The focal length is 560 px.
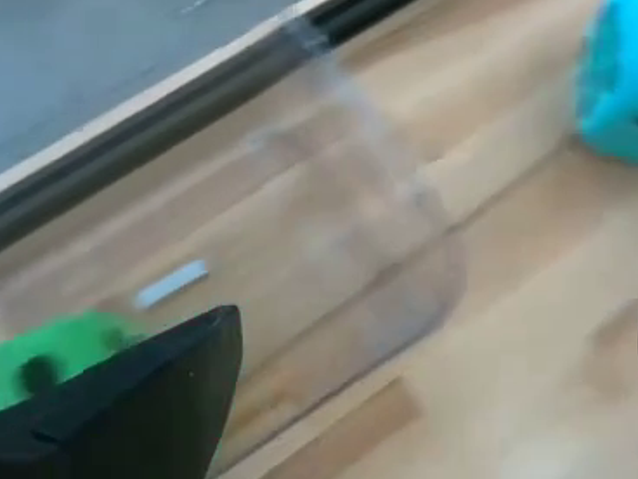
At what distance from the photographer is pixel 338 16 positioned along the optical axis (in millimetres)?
339

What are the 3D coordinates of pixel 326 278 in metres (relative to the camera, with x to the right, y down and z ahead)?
(0.005, 0.021, 0.314)

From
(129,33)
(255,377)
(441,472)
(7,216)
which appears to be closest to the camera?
(441,472)

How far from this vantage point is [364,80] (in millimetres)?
344

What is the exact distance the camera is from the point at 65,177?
33.4cm

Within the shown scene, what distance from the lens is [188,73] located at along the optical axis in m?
0.34

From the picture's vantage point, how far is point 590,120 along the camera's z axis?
0.969ft

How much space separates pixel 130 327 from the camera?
318 mm

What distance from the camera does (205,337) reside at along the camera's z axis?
0.09 m

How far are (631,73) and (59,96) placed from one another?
129.8 centimetres

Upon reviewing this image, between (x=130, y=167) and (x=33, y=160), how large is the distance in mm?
52

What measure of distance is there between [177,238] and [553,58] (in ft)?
0.83

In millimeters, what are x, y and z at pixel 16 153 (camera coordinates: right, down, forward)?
(-170, -49, 342)

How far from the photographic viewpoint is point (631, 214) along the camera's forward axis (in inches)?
12.10

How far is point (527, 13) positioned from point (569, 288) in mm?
182

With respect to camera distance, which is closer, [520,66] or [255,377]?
[255,377]

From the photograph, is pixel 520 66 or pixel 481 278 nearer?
pixel 481 278

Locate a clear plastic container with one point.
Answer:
[267,257]
